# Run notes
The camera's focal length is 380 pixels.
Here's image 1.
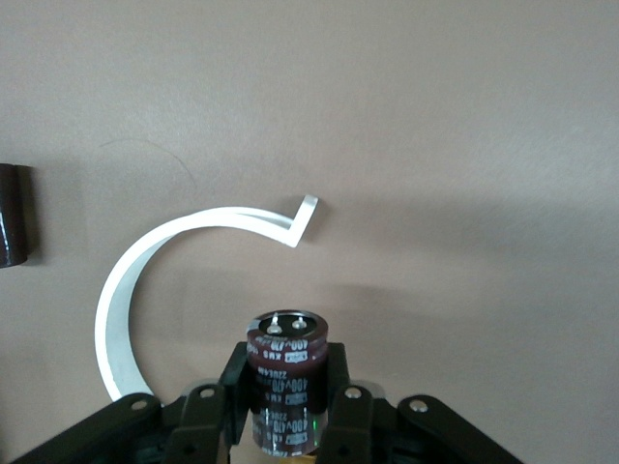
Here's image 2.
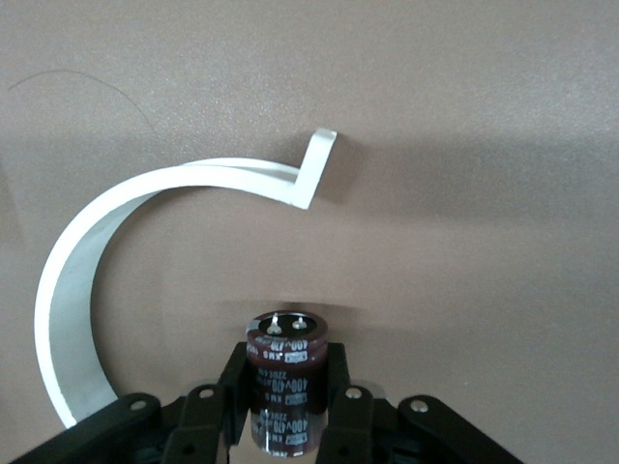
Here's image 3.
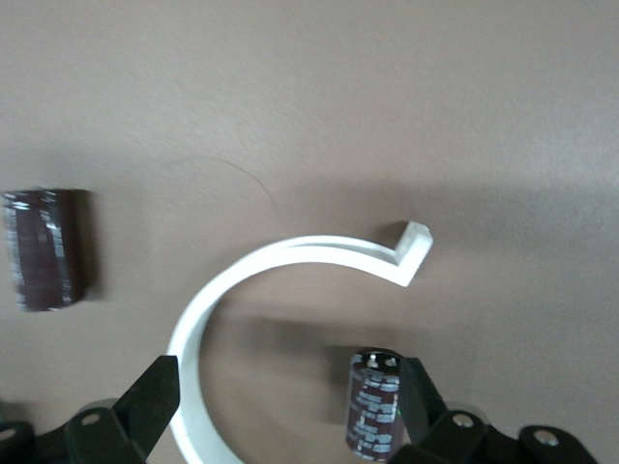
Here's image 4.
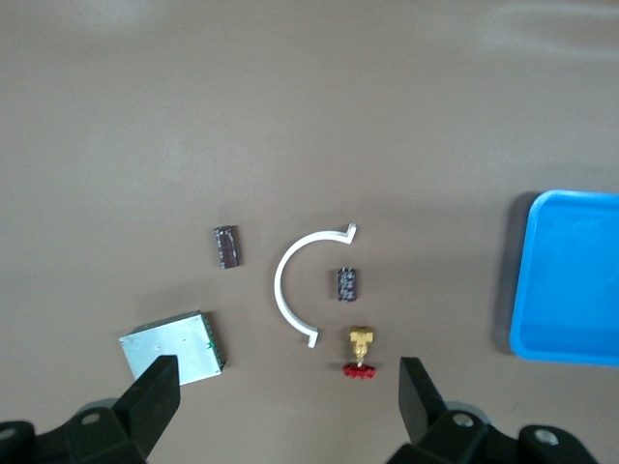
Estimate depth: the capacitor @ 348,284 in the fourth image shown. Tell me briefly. The depth is 56.1 cm.
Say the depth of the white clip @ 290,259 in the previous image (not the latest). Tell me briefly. I'd estimate 17.4 cm.
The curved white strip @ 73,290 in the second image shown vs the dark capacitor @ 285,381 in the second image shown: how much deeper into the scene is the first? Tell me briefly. Approximately 3.3 cm.
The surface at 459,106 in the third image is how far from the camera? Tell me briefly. 17.9 cm or so.
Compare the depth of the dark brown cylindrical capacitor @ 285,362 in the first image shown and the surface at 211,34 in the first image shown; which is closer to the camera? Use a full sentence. The dark brown cylindrical capacitor @ 285,362 in the first image shown sits closer.
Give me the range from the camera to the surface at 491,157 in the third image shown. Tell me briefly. Somewhere near 18.1 cm.
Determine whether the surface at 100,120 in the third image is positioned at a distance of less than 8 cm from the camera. no
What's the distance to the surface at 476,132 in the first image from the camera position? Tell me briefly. Around 21.3 cm.
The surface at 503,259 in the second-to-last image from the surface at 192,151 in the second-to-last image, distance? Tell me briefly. Roughly 16.9 cm in a straight line.
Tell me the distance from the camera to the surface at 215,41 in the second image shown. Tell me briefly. It's about 14.2 cm away.
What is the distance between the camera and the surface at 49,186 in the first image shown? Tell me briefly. 23.2 cm from the camera.
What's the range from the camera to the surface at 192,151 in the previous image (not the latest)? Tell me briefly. 19.6 cm.
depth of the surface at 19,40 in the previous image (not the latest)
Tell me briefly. Roughly 19.5 cm from the viewpoint.
